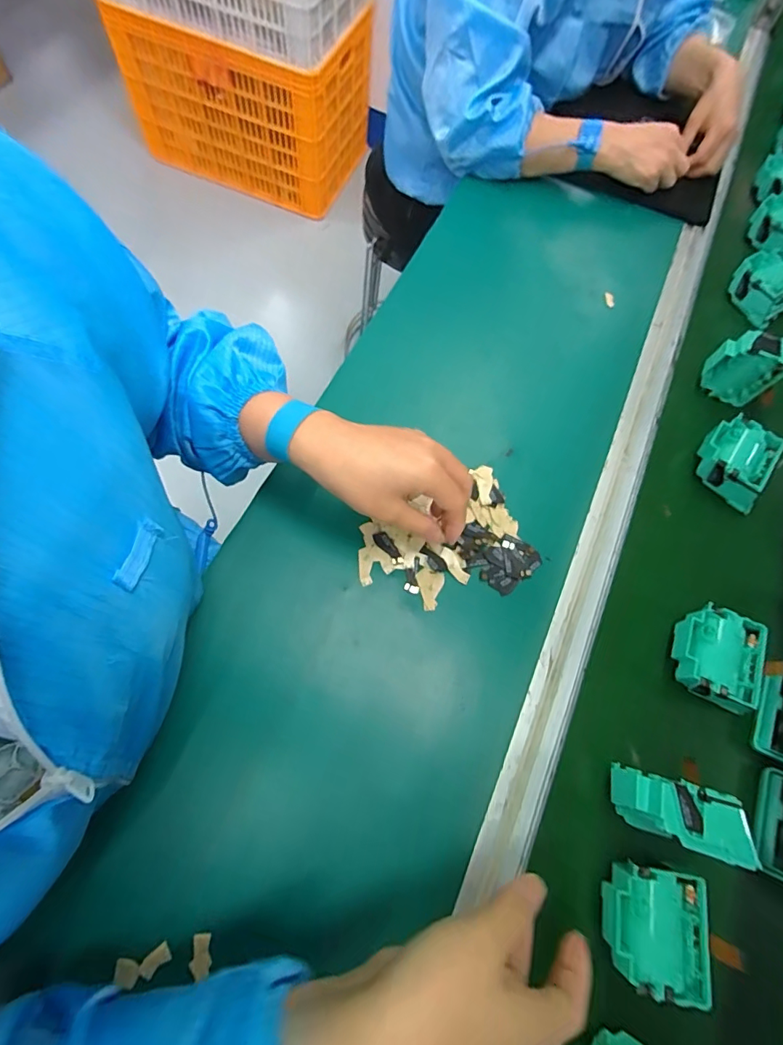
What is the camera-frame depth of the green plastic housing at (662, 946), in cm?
32.4
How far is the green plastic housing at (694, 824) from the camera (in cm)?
34.3
